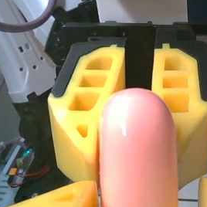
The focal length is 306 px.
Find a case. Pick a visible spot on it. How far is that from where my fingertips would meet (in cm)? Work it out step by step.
Where the fingertips would meet: pixel (147, 194), depth ≈ 9.3 cm
Case: pixel (139, 180), depth ≈ 7.7 cm
Ahead = object depth − fingertip depth = 7.7 − 9.3 = -1.6 cm
Right of the fingertips ≈ -0.2 cm
Down from the fingertips ≈ -1.0 cm
Distance = √(ahead² + right² + down²) = √((-1.6)² + (-0.2)² + (-1.0)²) = 1.9 cm
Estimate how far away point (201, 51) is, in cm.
13.9
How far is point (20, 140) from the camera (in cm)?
57.0
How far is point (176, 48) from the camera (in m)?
0.141
